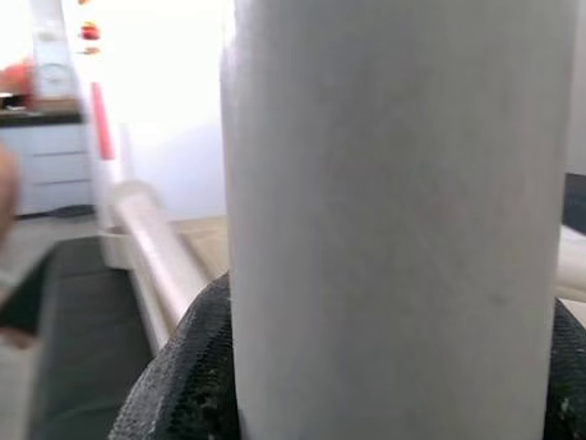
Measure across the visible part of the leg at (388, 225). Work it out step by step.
True size ≈ 3.8 cm
Edge pixels: (230, 225), (559, 225)
Apparent size = 559 - 230 = 329 px
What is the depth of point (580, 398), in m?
0.06
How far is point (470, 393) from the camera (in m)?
0.05
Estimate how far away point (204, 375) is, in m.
0.06
